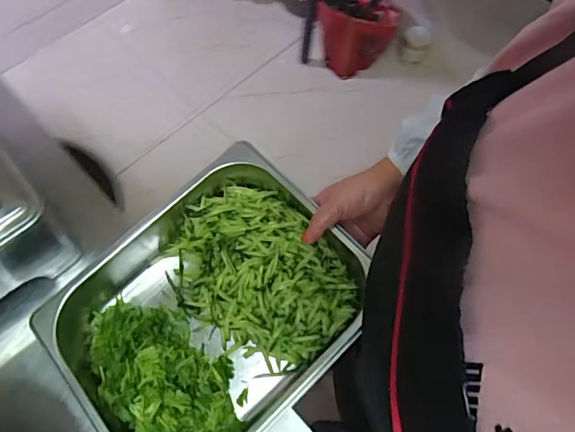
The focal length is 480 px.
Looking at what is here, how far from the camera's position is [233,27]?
1.820m

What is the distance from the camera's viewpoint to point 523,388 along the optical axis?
0.208m

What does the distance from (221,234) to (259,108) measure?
3.778 ft

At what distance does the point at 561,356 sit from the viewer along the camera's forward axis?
0.655 ft

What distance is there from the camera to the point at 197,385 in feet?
1.747

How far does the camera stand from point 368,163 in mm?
1597

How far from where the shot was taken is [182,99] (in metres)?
1.627

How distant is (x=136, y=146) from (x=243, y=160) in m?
1.114

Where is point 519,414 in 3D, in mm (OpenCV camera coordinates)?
(94, 79, 205)

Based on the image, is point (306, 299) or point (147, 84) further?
point (147, 84)

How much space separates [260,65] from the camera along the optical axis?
5.758ft

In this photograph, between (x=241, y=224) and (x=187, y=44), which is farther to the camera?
(x=187, y=44)

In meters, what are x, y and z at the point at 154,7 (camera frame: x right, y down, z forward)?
(-0.508, -0.795, 1.773)

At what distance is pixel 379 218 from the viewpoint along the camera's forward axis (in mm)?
539

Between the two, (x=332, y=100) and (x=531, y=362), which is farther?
(x=332, y=100)

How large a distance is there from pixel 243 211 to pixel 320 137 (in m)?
1.066

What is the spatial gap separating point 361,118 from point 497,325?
1465mm

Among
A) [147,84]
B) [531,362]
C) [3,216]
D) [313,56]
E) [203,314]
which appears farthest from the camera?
[313,56]

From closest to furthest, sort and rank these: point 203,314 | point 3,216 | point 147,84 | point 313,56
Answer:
point 3,216 < point 203,314 < point 147,84 < point 313,56

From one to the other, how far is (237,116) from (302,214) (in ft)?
3.644

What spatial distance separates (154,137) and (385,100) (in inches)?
31.96

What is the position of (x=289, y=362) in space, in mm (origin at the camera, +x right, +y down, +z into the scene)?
(1, 162, 557)

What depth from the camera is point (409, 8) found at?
1.659 metres
